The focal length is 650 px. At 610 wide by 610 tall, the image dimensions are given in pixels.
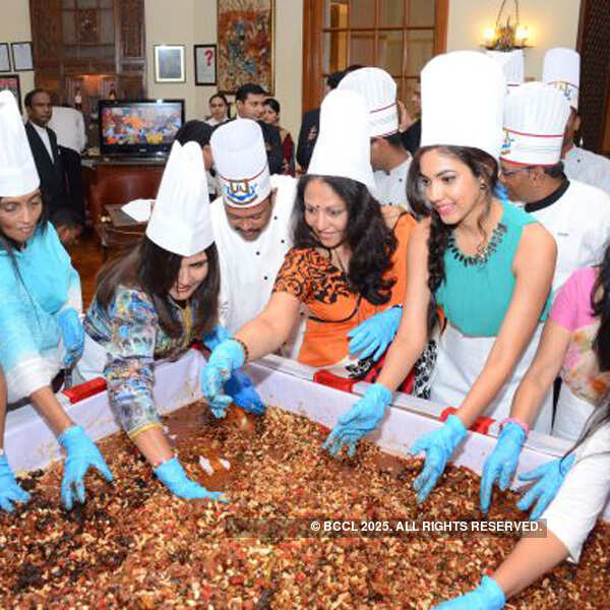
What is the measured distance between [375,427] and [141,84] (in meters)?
6.94

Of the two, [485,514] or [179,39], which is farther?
[179,39]

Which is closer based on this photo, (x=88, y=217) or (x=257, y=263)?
(x=257, y=263)

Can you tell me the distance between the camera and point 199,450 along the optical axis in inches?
58.2

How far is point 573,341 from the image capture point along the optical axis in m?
1.38

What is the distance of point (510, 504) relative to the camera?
1287 mm

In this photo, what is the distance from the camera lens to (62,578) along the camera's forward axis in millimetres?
1095

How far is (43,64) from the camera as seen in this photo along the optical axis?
24.4 feet

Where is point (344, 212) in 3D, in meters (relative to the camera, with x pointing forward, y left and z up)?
(1.58, -0.09, 0.22)

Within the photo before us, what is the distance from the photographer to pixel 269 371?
5.44 ft

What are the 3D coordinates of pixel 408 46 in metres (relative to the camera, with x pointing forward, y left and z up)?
(5.84, -0.92, 2.32)

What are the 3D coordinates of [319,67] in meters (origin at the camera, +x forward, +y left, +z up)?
(6.41, -0.14, 2.33)

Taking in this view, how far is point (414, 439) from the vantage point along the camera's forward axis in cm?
143

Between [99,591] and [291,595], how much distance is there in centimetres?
31

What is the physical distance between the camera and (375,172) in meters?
2.56

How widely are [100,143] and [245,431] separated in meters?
5.98

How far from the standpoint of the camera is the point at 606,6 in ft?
17.0

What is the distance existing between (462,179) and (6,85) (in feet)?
25.5

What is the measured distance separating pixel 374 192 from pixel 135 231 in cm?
191

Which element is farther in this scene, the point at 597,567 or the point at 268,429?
the point at 268,429

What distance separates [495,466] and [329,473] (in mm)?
356

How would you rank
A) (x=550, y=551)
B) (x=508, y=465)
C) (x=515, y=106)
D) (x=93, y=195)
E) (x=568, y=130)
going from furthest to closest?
(x=93, y=195) > (x=568, y=130) > (x=515, y=106) > (x=508, y=465) > (x=550, y=551)

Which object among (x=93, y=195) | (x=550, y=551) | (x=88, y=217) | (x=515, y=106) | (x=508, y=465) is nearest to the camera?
(x=550, y=551)
